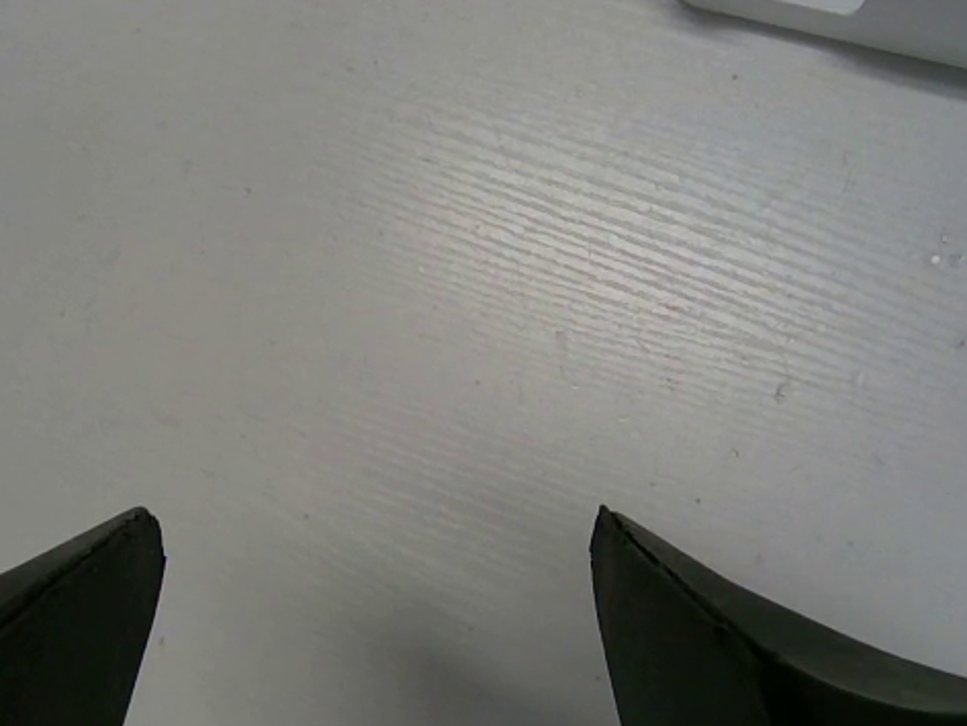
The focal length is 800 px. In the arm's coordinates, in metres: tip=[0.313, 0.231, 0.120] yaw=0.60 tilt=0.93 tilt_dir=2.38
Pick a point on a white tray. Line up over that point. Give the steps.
White tray: at (955, 1)
Where the gripper would land: (478, 499)
Offset right in the image ~ 0.120 m
Offset up in the image ~ 0.123 m
Image right, in the arm's axes = (cos(yaw), sin(yaw)) = (cos(0.60), sin(0.60)) = (0.825, 0.565)
Image up, in the arm's axes = (-sin(yaw), cos(yaw)) = (-0.565, 0.825)
Move = offset right * image right + offset up * image up = 0.120 * (0.825, 0.565) + 0.123 * (-0.565, 0.825) = (0.030, 0.169) m
New position = tip + move = (0.313, 0.231) + (0.030, 0.169) = (0.343, 0.400) m
Distance to move = sqrt(0.030**2 + 0.169**2) = 0.172 m
Lined up already (within 0.02 m)? 0.172 >= 0.02, so no
